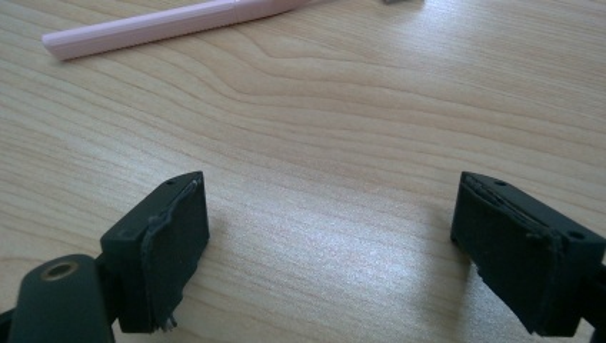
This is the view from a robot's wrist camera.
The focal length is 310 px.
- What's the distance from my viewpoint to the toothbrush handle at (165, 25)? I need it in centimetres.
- approximately 14.8 cm
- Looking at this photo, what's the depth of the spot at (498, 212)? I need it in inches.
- approximately 2.8 in
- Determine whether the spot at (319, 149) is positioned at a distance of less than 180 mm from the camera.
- yes
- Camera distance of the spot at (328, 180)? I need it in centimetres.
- approximately 11.3 cm
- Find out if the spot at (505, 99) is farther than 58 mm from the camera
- yes
